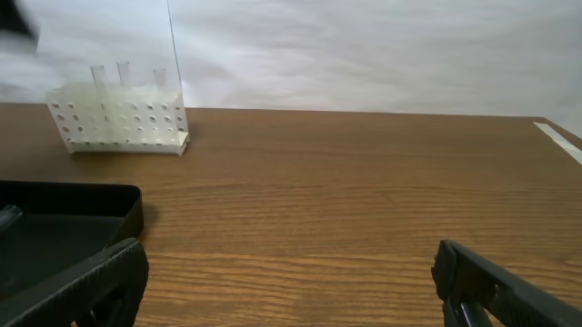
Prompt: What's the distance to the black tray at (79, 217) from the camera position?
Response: 338 mm

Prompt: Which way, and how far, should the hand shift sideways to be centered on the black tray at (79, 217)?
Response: Left: 255 mm

